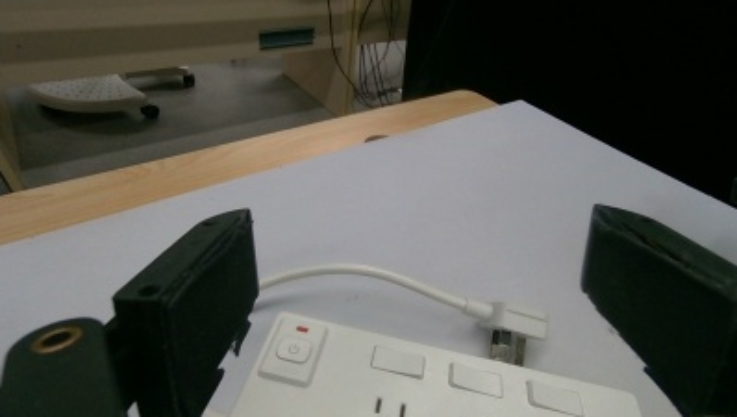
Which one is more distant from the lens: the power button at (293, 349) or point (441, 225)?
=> point (441, 225)
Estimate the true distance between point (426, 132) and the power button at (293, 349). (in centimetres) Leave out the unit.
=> 33.5
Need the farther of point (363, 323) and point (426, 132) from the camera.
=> point (426, 132)
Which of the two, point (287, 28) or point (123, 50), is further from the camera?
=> point (287, 28)
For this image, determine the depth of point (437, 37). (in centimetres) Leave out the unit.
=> 137.1
